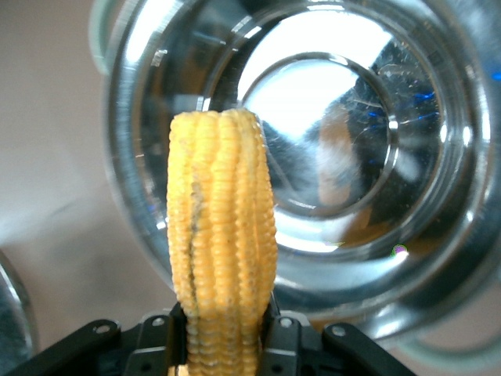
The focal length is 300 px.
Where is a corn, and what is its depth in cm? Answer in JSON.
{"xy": [223, 226], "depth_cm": 11.3}
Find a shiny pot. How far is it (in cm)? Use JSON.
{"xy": [408, 157], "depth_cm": 21.6}
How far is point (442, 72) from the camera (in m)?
0.182
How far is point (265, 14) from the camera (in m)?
0.222
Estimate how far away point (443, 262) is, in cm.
18.9
